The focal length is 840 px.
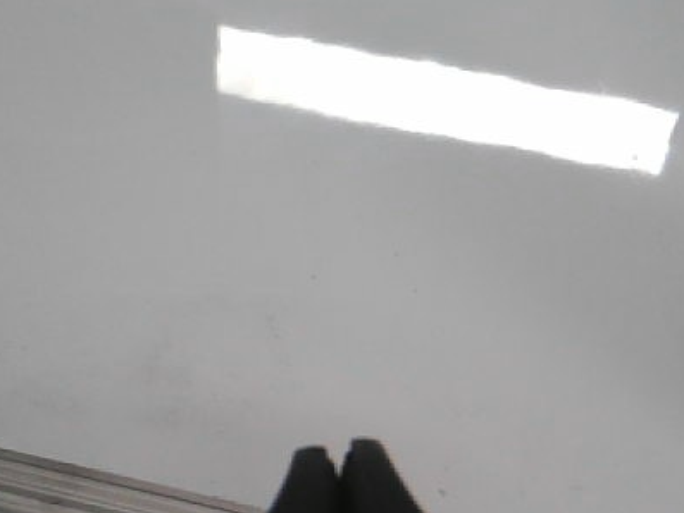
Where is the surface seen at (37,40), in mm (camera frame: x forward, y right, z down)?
(279, -99, -70)

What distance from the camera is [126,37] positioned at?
0.280 m

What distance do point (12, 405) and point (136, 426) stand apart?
0.119ft

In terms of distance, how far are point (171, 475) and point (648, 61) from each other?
203 millimetres

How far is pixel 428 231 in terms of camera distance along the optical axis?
266 millimetres

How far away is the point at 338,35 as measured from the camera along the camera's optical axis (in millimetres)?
285

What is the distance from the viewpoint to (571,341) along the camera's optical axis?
0.843 ft

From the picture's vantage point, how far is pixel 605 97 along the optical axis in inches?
11.08

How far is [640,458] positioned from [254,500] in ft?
0.372

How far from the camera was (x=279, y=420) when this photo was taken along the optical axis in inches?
9.71

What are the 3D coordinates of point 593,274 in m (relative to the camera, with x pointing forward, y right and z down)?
(0.264, 0.078, 0.006)

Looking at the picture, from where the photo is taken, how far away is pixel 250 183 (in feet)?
0.879

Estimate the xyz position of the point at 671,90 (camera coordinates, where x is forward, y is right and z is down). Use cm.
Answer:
(28.3, 10.9, -5.5)

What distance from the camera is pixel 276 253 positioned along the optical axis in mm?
262

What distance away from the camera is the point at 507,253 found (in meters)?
0.265

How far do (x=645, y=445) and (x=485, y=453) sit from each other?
48 mm

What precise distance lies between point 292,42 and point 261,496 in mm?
147

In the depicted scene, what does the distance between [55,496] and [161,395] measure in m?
0.039
